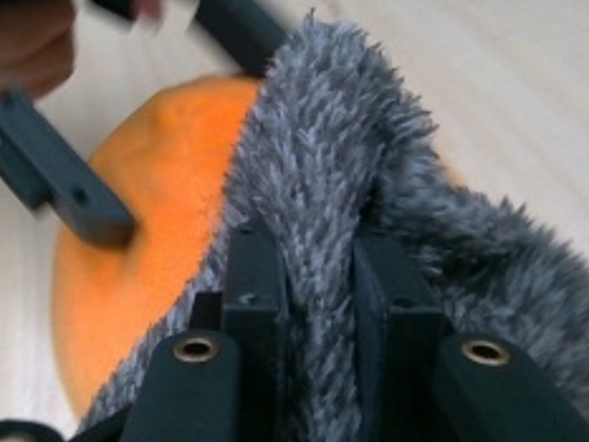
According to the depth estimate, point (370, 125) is 91mm from the camera.
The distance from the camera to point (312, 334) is 80mm.
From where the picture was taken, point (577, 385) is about 92mm away.
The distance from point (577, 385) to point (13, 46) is 169mm.
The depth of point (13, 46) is 162mm.
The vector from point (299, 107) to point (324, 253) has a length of 26mm.
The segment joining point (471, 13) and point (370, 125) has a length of 286mm.
